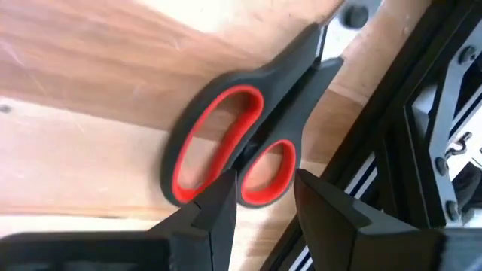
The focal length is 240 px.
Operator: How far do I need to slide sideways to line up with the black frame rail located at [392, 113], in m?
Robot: Right: 0.074 meters
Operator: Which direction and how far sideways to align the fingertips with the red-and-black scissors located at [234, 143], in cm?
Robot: Left: 1.6 centimeters
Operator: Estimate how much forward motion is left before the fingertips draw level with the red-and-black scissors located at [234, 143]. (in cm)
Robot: 1.4 centimeters
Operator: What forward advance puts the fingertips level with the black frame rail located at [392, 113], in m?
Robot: 0.040 meters
